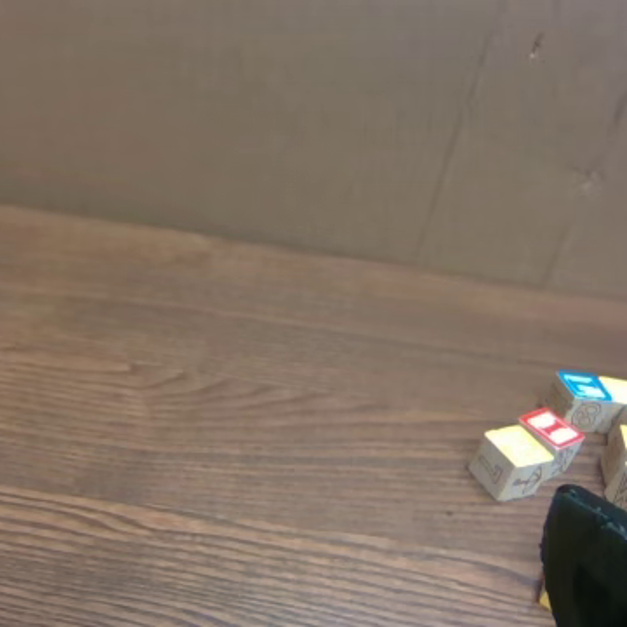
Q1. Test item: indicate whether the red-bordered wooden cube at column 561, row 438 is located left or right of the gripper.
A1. right

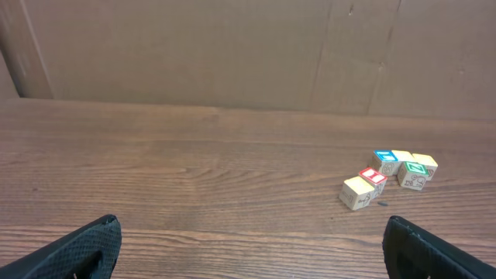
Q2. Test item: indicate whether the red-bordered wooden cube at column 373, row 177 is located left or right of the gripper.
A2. right

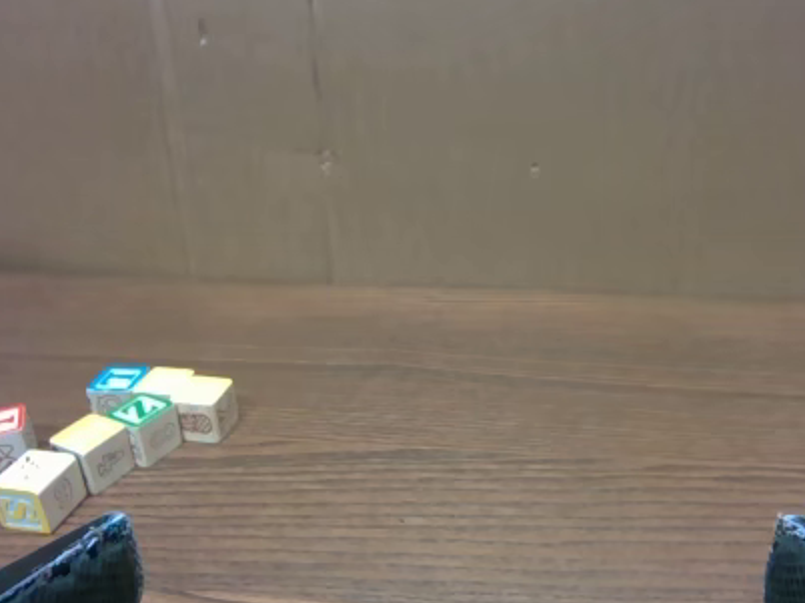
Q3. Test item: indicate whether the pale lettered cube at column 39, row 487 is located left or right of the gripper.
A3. left

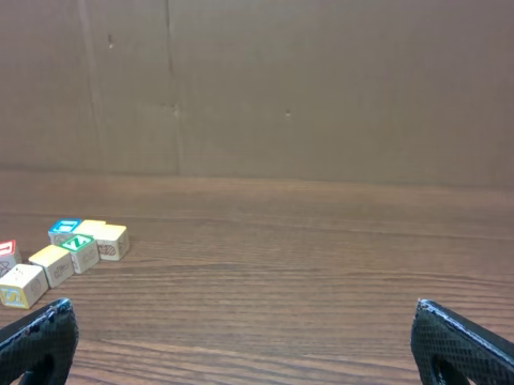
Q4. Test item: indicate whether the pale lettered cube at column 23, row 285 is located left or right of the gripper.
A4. left

